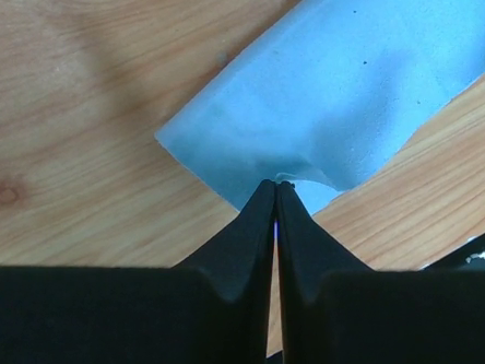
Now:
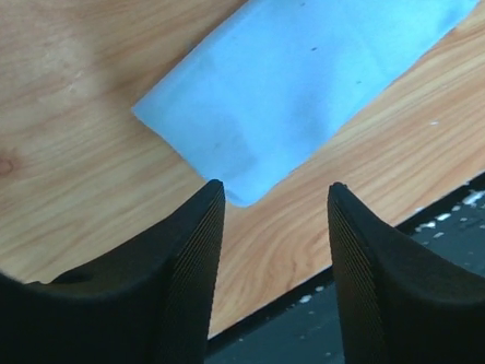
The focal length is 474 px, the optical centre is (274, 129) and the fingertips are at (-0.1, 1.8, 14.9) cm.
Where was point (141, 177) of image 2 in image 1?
[160, 208]
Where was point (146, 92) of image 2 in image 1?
[174, 113]
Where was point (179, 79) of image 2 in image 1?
[213, 98]
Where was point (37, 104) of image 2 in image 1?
[46, 125]
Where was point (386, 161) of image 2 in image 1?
[438, 187]
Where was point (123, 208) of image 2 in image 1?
[142, 240]
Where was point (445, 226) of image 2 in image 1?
out of view
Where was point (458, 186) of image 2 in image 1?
out of view
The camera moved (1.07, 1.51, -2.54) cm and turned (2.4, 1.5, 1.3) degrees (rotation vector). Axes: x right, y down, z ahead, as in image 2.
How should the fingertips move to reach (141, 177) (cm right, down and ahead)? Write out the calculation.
In image 1: (160, 208)
Lens distortion: small
Without the rotation = (160, 208) rotated by (-2.4, -1.5, -1.3) degrees = (148, 232)
Disparity in y = 232 - 177 = 55 px
Pixels from centre = 232 - 129 = 103 px
Depth = (focal length × move down - pixels from centre × move ahead) / disparity = (474 × 1.51 - 103 × (-2.54)) / 55 = (715.74 - (-261.62)) / 55 = 977.36 / 55 = 17.8 cm
Right of the camera = (x - centre x) × depth / focal length = (141 - 274) × 17.8 / 474 = -5.0 cm
Down from the camera = (y - centre y) × depth / focal length = (177 - 129) × 17.8 / 474 = 1.8 cm
From the fingertips = (right, down, depth) - fingertips = (-5.0, 1.8, 17.8) - (-0.1, 1.8, 14.9) = (-4.9, 0.0, 2.9) cm
Would the fingertips close on that exact spot? no
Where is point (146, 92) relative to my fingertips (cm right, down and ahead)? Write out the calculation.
In image 1: (174, 113)
Lens distortion: small
Without the rotation = (174, 113) rotated by (-2.4, -1.5, -1.3) degrees = (161, 135)
Disparity in y = 135 - 92 = 43 px
Pixels from centre = 135 - 129 = 6 px
Depth = (focal length × move down - pixels from centre × move ahead) / disparity = (474 × 1.51 - 6 × (-2.54)) / 43 = (715.74 - (-15.24)) / 43 = 730.98 / 43 = 17.0 cm
Right of the camera = (x - centre x) × depth / focal length = (146 - 274) × 17.0 / 474 = -4.6 cm
Down from the camera = (y - centre y) × depth / focal length = (92 - 129) × 17.0 / 474 = -1.3 cm
From the fingertips = (right, down, depth) - fingertips = (-4.6, -1.3, 17.0) - (-0.1, 1.8, 14.9) = (-4.5, -3.1, 2.1) cm
Would the fingertips close on that exact spot? no
